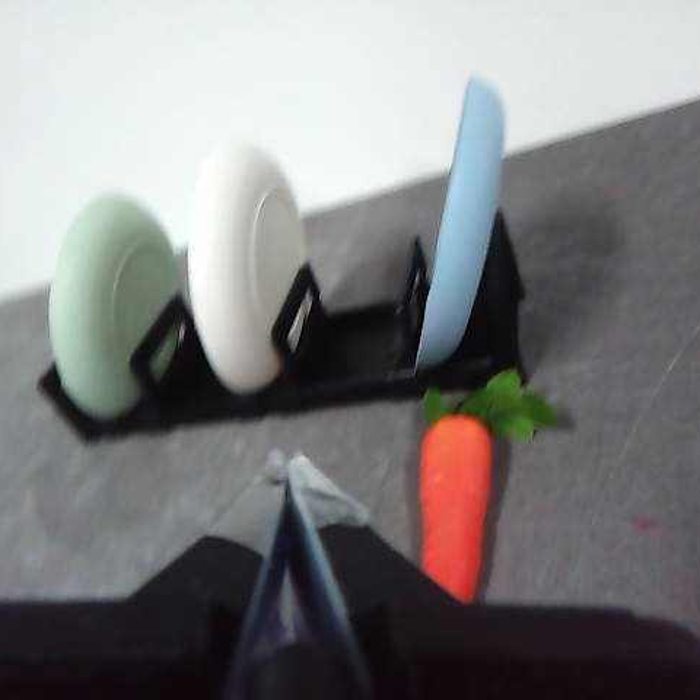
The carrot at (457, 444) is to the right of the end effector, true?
Yep.
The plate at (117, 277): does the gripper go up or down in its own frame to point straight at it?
down
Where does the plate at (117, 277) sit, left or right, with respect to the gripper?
left
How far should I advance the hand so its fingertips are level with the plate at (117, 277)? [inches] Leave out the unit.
15.2
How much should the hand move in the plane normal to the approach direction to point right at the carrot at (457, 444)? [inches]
3.8 to the right, then 4.6 down
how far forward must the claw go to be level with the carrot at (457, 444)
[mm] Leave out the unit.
218
